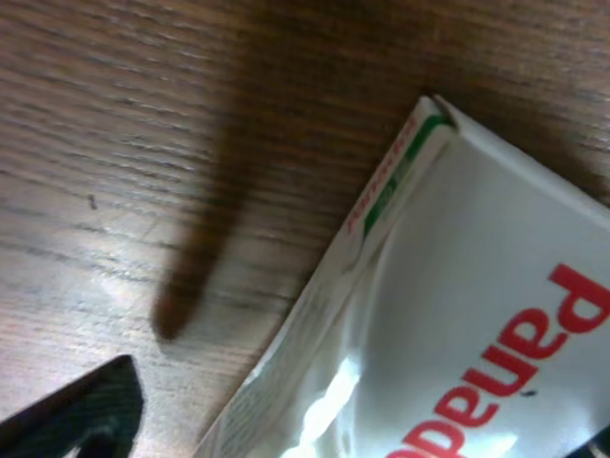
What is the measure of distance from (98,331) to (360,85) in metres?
0.087

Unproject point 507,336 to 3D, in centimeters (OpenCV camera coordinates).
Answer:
(3.0, 1.6, 5.9)

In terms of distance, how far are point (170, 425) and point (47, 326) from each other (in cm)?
4.4

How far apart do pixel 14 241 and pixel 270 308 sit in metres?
0.059

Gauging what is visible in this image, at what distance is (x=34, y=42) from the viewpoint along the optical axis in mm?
75

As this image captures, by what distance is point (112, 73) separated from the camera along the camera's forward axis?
0.250 ft

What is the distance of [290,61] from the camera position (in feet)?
0.229

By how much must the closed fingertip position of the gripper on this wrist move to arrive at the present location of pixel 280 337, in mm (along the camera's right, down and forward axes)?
(-12, -9, 1)

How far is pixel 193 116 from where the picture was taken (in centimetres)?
7.7

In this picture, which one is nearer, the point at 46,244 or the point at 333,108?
the point at 333,108

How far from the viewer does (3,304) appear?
10.7cm

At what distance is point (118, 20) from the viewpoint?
0.235 ft

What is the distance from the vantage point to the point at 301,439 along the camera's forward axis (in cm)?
7.1

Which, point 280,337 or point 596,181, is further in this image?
point 280,337

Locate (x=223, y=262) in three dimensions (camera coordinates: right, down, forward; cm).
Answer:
(-1.8, 0.7, 9.2)

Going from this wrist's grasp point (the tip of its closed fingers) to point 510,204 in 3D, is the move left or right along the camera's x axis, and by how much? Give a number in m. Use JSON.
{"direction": "right", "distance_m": 0.021}

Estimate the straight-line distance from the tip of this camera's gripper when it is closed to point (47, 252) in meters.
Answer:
0.071

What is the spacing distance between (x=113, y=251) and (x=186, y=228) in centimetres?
1.9

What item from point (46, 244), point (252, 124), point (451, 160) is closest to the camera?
point (451, 160)

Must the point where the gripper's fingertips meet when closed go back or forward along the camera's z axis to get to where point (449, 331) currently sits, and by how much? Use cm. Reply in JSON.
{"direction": "back", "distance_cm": 3.5}

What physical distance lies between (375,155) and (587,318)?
4.3 centimetres

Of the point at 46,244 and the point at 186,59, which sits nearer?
the point at 186,59

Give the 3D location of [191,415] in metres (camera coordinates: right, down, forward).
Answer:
(-0.032, 0.053, 0.120)

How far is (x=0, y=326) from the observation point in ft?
0.364

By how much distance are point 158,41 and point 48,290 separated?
0.218ft

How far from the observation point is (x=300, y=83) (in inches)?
2.80

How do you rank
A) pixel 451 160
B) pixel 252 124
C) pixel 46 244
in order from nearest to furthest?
pixel 451 160
pixel 252 124
pixel 46 244
